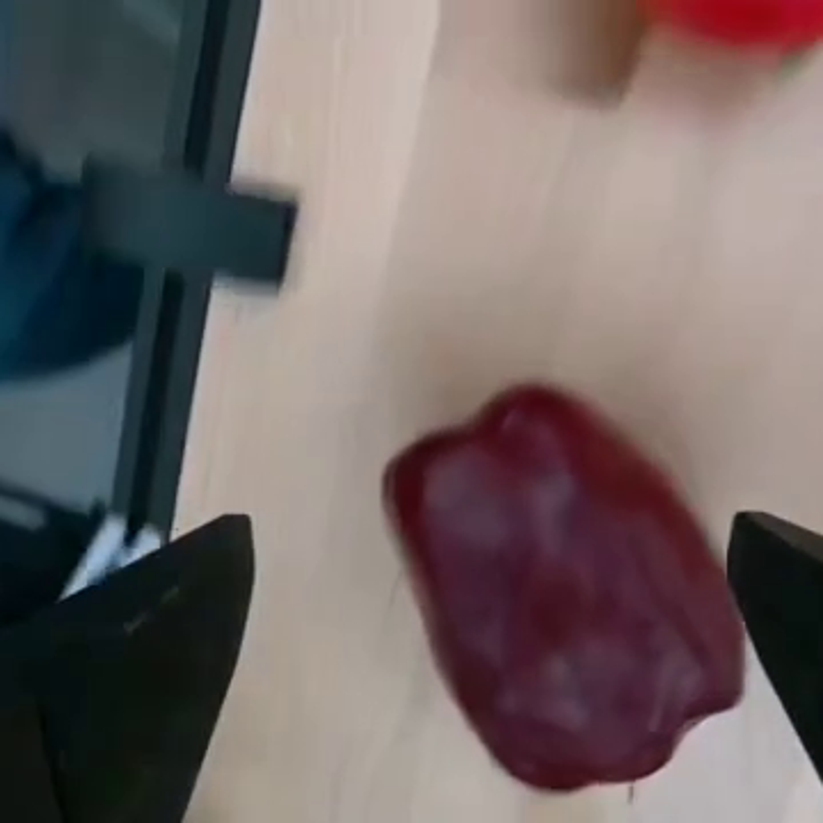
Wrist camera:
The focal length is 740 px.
- my fingertips and the dark red fruit: how far apart, in centimeters? Round it. Tell me briefly.
- From the fingertips, the distance to the dark red fruit comes to 4 centimeters.
- What's the left-right separation from the fingertips to the black frame rail, in centimeters? Round it. Tell me briefly.
- Taken left-right from the claw, the black frame rail is located 8 centimeters left.
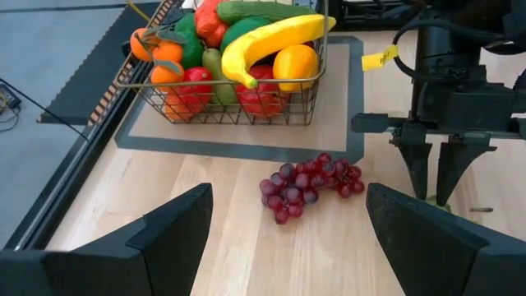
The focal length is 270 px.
- my fingertips and the purple grapes located at (305, 183): how far apart, in centimeters? Round it. Tell me briefly.
- From the fingertips, the distance to the purple grapes located at (305, 183) comes to 21 centimeters.
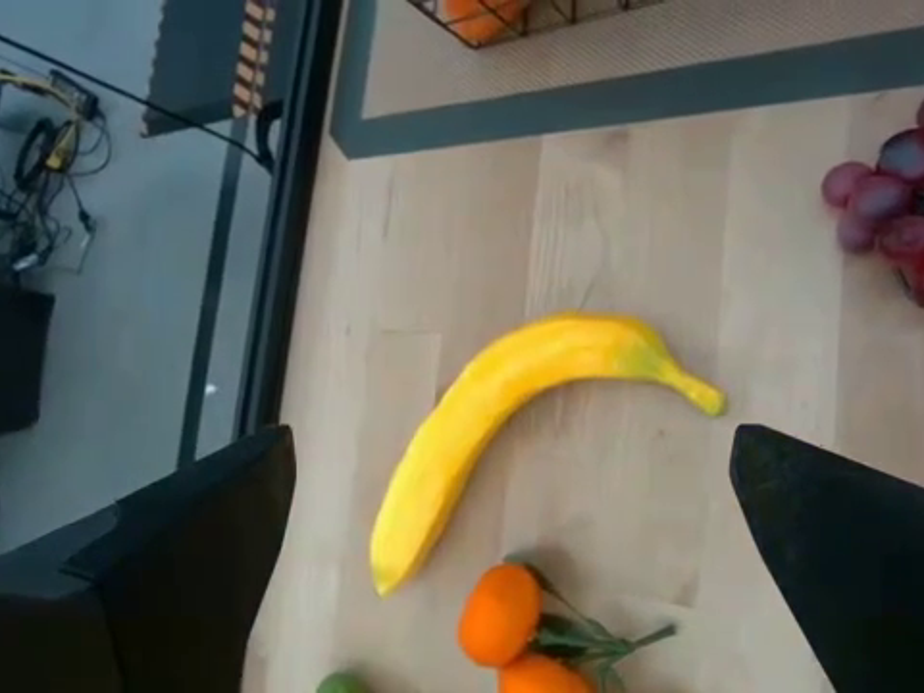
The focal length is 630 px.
- my fingertips and the yellow banana located at (501, 410): how far apart, in centimeters? Round it. Tell me briefly.
- From the fingertips, the distance to the yellow banana located at (501, 410) comes to 18 centimeters.
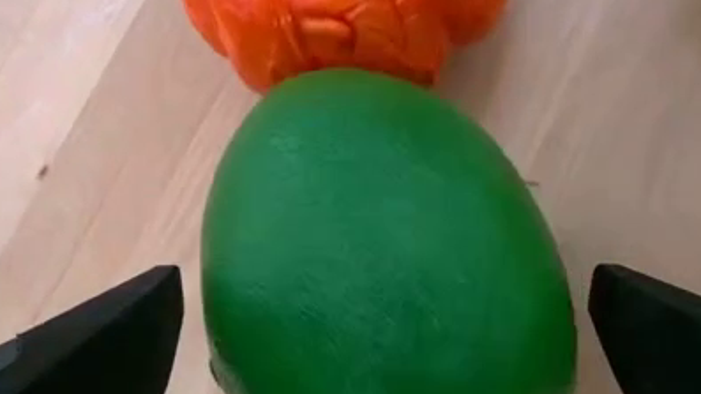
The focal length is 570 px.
- my fingertips and the green lime located at (384, 294): how far apart, in centimeters? Round it. Tell me briefly.
- From the fingertips, the distance to the green lime located at (384, 294) comes to 2 centimeters.
